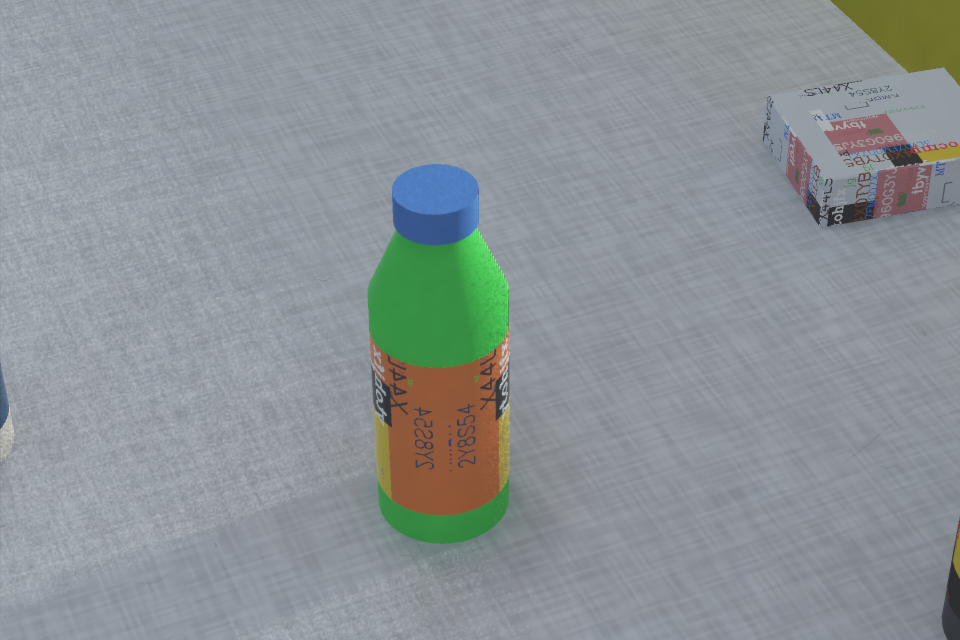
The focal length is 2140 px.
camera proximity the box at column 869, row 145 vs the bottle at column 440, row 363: The bottle
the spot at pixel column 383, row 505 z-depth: 81 cm
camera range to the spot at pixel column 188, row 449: 85 cm
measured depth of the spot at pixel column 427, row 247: 73 cm
